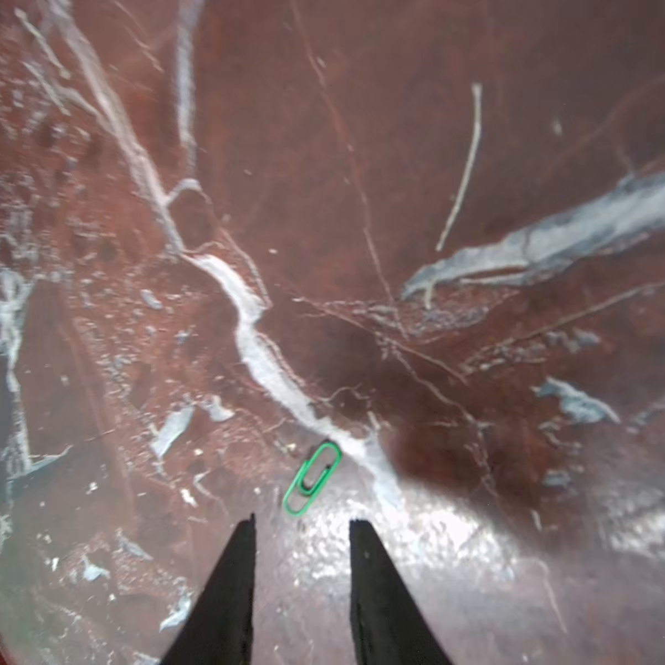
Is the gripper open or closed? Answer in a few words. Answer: It is open.
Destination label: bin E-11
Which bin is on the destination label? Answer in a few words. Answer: Bin E-11
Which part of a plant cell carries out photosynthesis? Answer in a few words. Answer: The chloroplast
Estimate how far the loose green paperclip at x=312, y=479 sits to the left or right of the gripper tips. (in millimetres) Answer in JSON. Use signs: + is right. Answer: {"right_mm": 3}
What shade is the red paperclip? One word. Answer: Green
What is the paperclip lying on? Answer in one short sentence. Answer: The paperclip is lying on a reddish-brown surface with pale veins.
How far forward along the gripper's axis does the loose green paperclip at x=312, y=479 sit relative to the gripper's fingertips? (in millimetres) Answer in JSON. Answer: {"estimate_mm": 26}
